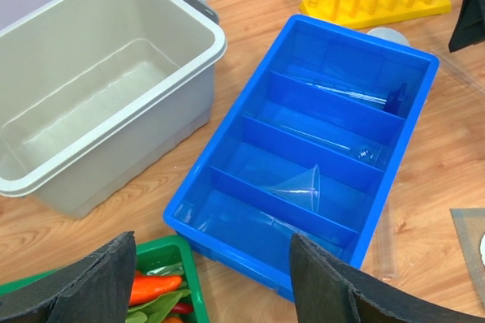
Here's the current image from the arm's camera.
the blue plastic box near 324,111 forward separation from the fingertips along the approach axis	314 mm
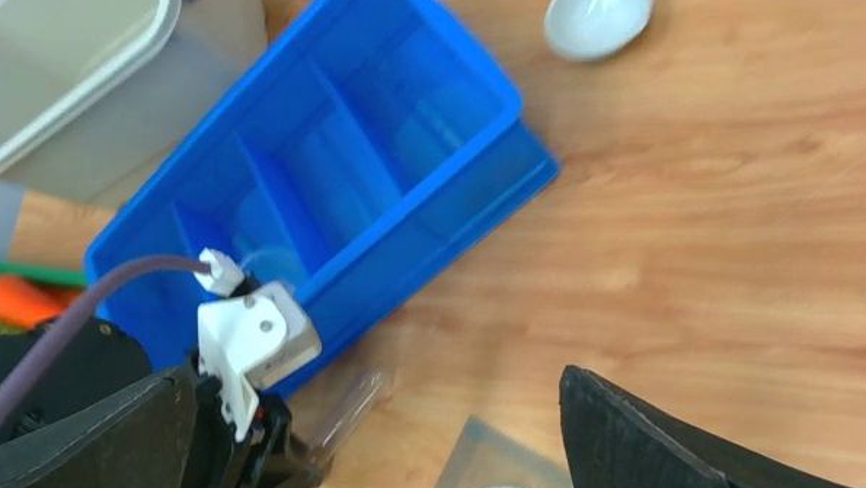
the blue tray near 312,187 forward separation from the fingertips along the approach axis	319 mm
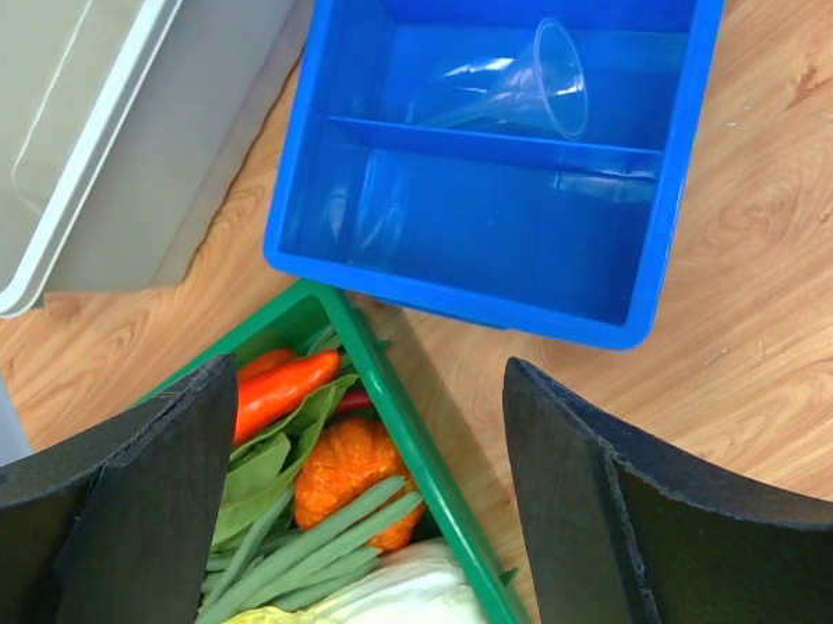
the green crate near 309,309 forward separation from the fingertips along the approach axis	139 mm
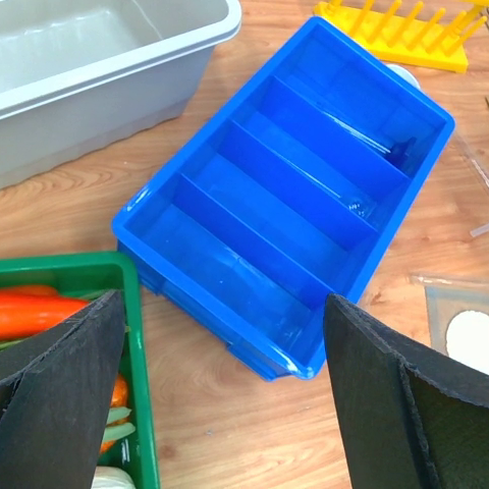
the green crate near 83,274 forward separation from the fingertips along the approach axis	129 mm
